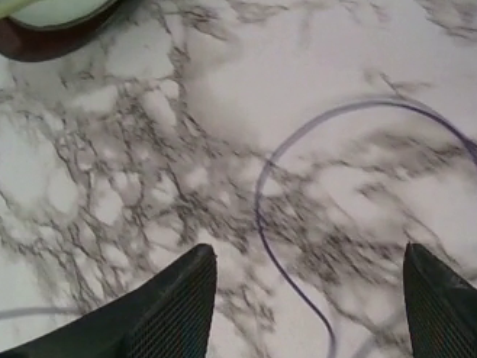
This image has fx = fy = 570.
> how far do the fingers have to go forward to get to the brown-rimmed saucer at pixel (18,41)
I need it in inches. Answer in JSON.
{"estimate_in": 9.2}
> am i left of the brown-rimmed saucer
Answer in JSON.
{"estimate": false}
